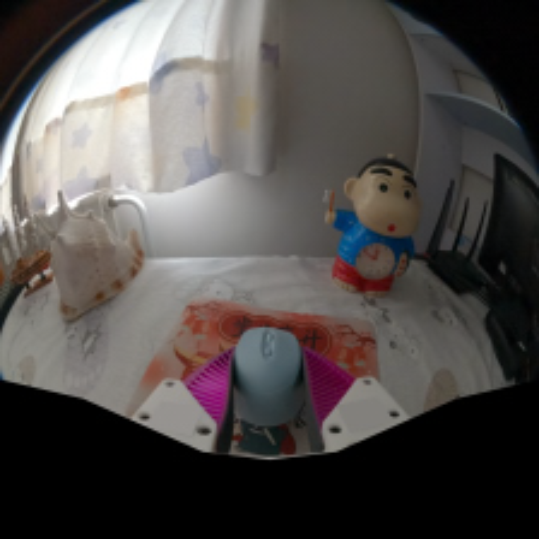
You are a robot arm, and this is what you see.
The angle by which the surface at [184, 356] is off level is 1°.
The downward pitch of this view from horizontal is 36°.
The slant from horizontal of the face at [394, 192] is 68°.
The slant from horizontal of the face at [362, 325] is 0°.
